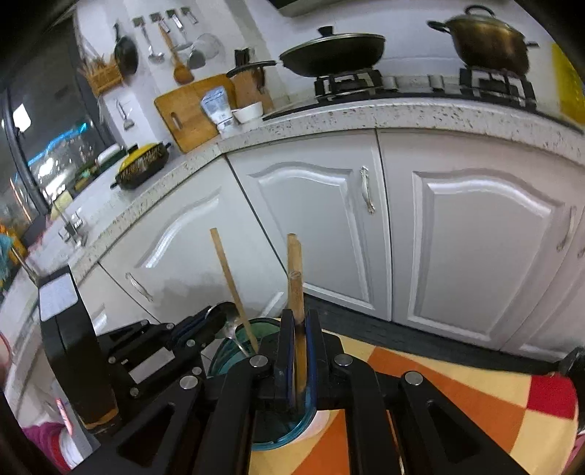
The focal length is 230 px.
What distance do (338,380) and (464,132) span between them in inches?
14.75

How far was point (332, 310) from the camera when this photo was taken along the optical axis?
0.920 m

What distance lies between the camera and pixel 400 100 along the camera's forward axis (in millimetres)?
269

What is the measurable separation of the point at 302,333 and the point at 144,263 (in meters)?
0.536

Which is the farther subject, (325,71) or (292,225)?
(292,225)

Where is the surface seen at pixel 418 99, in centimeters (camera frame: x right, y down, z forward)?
(20.2, -26.1, 25.6)

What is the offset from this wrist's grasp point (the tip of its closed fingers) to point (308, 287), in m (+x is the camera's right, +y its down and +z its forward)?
(0.055, 0.078, 0.793)

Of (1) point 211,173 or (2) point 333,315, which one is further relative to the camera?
(2) point 333,315

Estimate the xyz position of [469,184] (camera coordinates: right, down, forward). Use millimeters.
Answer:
(302, -129, 288)

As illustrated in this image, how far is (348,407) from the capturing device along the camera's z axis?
0.203 feet

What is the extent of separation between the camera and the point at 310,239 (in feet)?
2.259

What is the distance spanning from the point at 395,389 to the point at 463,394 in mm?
245

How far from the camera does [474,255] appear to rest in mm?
373

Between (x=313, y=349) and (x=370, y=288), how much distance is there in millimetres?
644

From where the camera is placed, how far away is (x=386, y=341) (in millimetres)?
737

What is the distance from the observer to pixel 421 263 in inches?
19.21

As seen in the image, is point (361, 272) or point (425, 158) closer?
point (425, 158)

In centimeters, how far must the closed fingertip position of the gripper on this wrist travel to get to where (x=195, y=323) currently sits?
10.0

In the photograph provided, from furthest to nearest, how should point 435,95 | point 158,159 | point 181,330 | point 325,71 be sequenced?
point 158,159 → point 325,71 → point 435,95 → point 181,330

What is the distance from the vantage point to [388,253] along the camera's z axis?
532 mm

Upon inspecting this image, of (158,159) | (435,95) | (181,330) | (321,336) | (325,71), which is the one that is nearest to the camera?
(321,336)

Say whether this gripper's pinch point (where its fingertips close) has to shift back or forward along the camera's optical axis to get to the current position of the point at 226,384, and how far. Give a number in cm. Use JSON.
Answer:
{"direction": "back", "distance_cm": 6.3}

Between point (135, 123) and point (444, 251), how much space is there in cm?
128.0

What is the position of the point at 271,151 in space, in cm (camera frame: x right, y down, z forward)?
(-5.8, -26.2, 50.1)

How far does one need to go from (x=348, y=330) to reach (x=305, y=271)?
0.936 feet

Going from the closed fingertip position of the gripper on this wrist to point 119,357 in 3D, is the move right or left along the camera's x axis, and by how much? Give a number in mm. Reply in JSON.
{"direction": "left", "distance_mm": 137}

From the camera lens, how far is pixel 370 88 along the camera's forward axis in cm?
46.4
